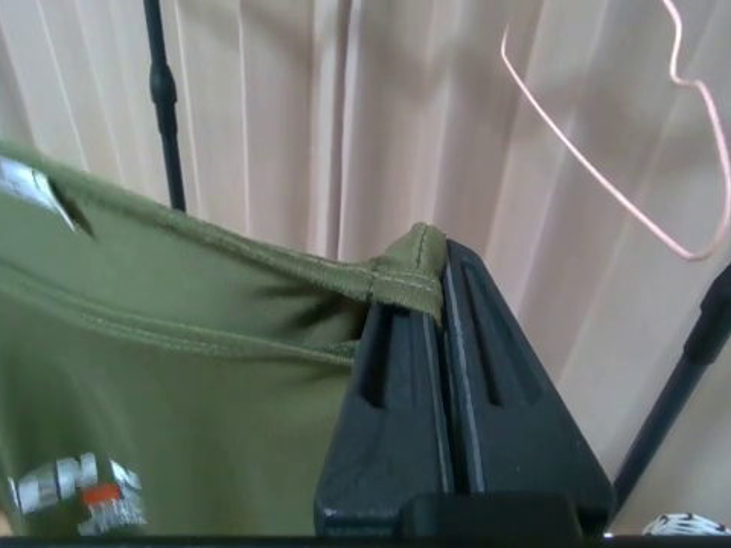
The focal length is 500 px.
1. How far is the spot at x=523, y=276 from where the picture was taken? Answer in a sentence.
The depth is 30.1 inches.
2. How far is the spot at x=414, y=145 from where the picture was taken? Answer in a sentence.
The depth is 29.3 inches.
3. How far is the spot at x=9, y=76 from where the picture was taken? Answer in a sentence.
The depth is 44.5 inches.
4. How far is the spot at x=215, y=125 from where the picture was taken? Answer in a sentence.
The depth is 35.9 inches.
